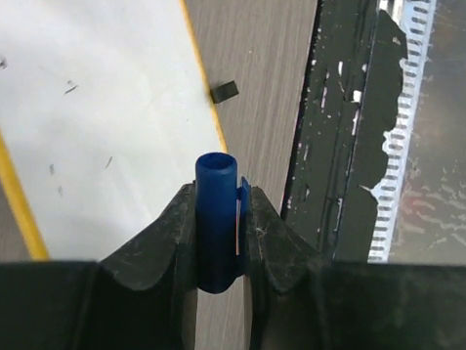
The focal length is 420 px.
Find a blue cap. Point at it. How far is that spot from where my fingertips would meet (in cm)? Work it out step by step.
Where the fingertips would meet: at (218, 194), depth ≈ 14.9 cm
Blue cap: at (216, 199), depth ≈ 10.9 cm
Forward = object depth − fingertip depth = 10.9 − 14.9 = -4.0 cm
Right of the fingertips ≈ 0.0 cm
Down from the fingertips ≈ -0.3 cm
Straight-line distance = √(forward² + right² + down²) = √((-4.0)² + 0.0² + (-0.3)²) = 4.0 cm
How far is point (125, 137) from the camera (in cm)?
25.2
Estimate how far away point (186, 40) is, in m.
0.342
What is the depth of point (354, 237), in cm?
43.9
